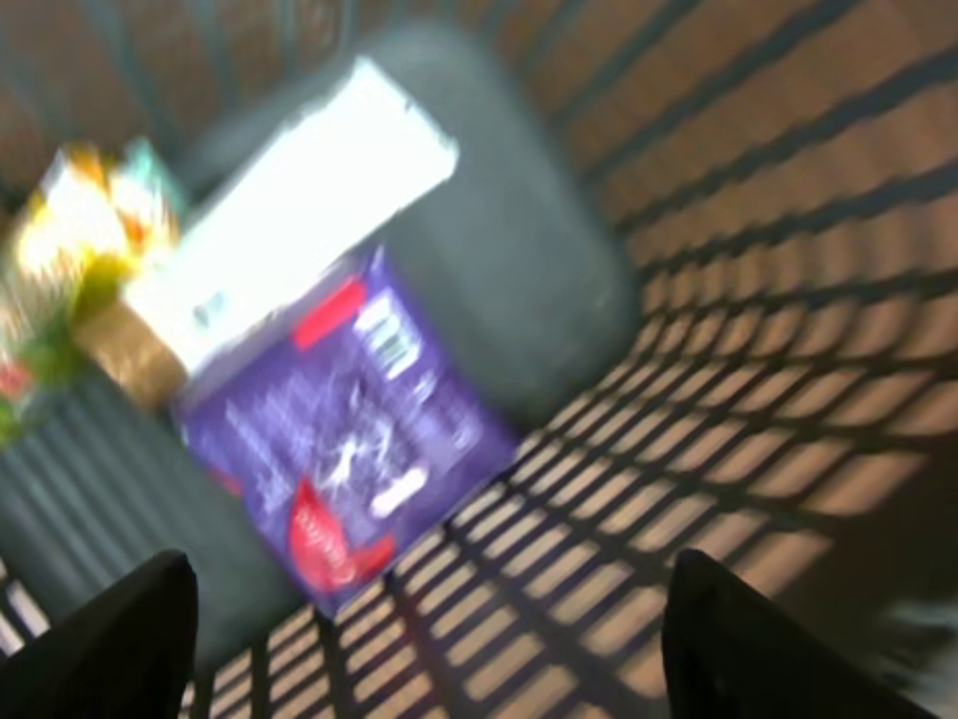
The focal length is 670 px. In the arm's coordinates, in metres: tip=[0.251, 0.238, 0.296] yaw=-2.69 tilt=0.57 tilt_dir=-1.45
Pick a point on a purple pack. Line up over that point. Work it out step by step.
Purple pack: pixel (345, 432)
Going straight down, the gripper lands at: (319, 458)
Offset right in the image ≈ 0.013 m
Offset up in the image ≈ 0.013 m
Image right, in the arm's axes = (cos(yaw), sin(yaw)) = (cos(-2.69), sin(-2.69)) = (-0.900, -0.436)
Image up, in the arm's axes = (-sin(yaw), cos(yaw)) = (0.436, -0.900)
Move = offset right * image right + offset up * image up = 0.013 * (-0.900, -0.436) + 0.013 * (0.436, -0.900) = (-0.006, -0.017) m
Target = tip + move = (0.251, 0.238) + (-0.006, -0.017) = (0.245, 0.221) m
Length of the move = sqrt((-0.006)^2 + (-0.017)^2) = 0.018 m
Lined up to begin with (within 0.02 m)? 0.018 < 0.02, so yes
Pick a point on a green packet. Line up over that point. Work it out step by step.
Green packet: pixel (1, 397)
Going straight down, the gripper lands at: (319, 458)
Offset right in the image ≈ -0.140 m
Offset up in the image ≈ 0.028 m
Image right, in the arm's axes = (cos(yaw), sin(yaw)) = (cos(-2.69), sin(-2.69)) = (-0.900, -0.436)
Image up, in the arm's axes = (-sin(yaw), cos(yaw)) = (0.436, -0.900)
Move = offset right * image right + offset up * image up = -0.140 * (-0.900, -0.436) + 0.028 * (0.436, -0.900) = (0.138, 0.036) m
Target = tip + move = (0.251, 0.238) + (0.138, 0.036) = (0.389, 0.274) m
Length of the move = sqrt(0.138^2 + 0.036^2) = 0.143 m
Lined up to begin with (within 0.02 m)? 0.143 >= 0.02, so no
